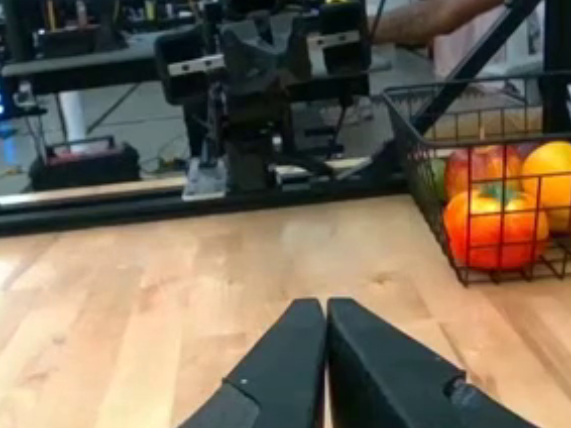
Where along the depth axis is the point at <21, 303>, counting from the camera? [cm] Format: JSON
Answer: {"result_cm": 57.7}
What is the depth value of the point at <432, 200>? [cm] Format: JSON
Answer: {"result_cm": 64.5}
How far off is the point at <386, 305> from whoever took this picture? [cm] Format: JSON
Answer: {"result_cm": 51.1}
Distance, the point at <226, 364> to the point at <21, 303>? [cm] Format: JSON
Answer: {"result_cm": 23.4}
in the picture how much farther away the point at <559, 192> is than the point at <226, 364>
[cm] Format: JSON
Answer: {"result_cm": 9.1}
